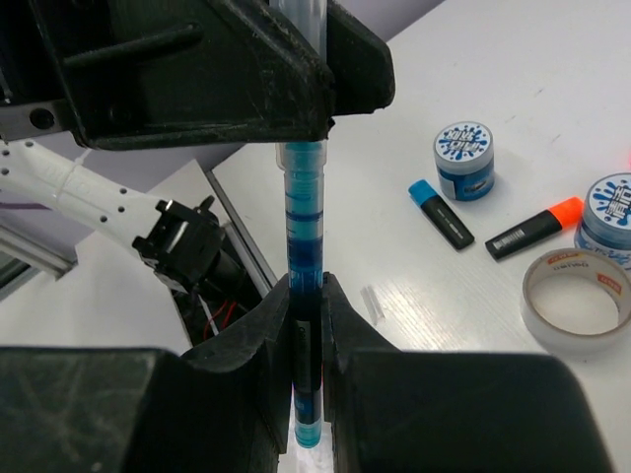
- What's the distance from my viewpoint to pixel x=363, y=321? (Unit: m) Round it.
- approximately 0.10m
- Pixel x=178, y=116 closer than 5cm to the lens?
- no
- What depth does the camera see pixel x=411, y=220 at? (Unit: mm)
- approximately 479mm
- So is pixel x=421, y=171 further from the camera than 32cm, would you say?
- yes
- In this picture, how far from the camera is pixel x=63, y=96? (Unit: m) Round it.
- approximately 0.11m
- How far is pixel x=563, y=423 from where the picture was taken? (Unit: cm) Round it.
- approximately 3cm
